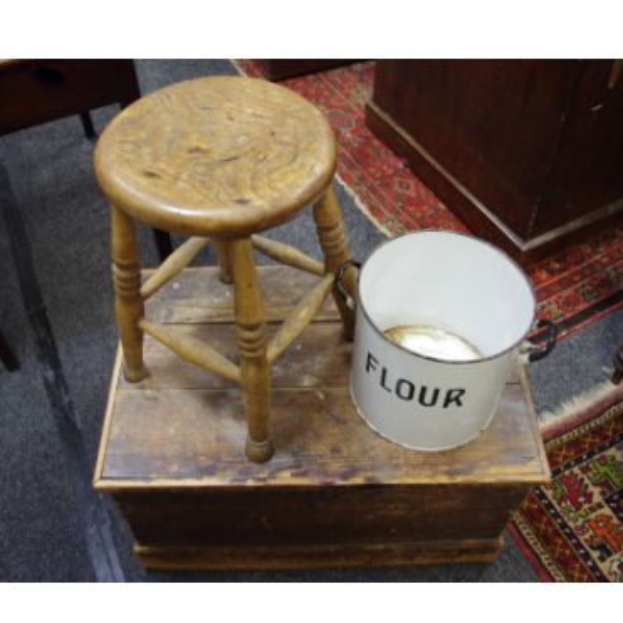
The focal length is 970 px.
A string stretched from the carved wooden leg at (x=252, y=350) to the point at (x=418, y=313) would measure 0.4 m.
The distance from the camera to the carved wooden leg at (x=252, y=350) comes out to 1.4 m.
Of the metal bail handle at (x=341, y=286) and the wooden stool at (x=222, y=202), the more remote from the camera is the metal bail handle.
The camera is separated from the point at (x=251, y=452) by 1.5 m.
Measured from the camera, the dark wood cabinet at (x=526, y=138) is 2.1 m away.
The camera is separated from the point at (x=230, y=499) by 1.6 m.
